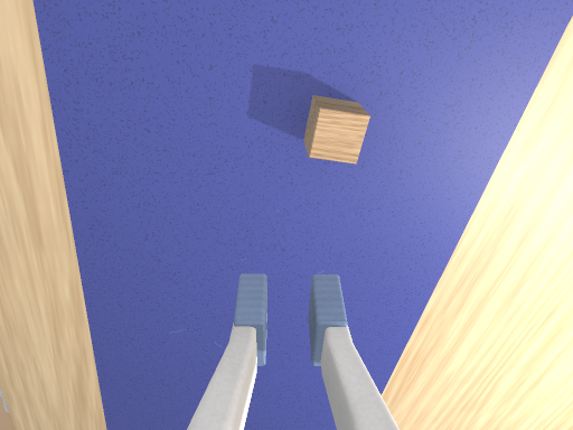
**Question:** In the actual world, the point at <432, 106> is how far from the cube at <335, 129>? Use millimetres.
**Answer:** 70 mm

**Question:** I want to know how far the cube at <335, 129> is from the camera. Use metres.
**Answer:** 0.193 m

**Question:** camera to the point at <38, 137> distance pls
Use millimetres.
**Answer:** 213 mm

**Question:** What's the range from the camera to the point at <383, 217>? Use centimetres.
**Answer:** 25.9 cm

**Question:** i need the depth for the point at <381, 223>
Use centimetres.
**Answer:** 26.1 cm

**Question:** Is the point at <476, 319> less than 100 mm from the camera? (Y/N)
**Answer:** N

